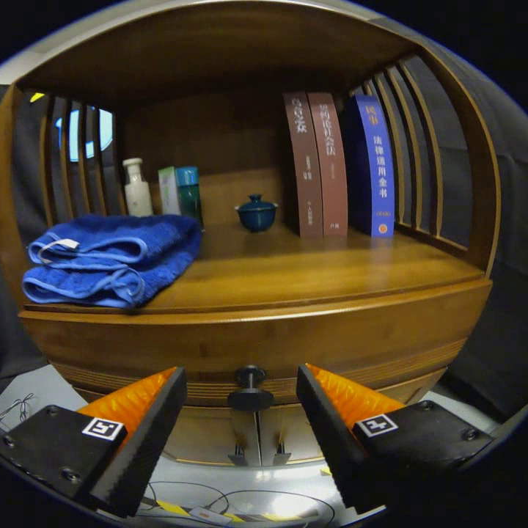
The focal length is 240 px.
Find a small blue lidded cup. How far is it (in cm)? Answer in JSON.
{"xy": [257, 213], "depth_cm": 36.4}
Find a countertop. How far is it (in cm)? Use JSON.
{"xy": [309, 275], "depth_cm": 21.7}
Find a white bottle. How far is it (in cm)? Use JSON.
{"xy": [137, 188], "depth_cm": 36.1}
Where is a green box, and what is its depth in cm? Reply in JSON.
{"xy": [167, 192], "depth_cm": 37.7}
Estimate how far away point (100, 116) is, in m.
0.306
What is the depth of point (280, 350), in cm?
17.1
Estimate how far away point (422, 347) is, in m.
0.170
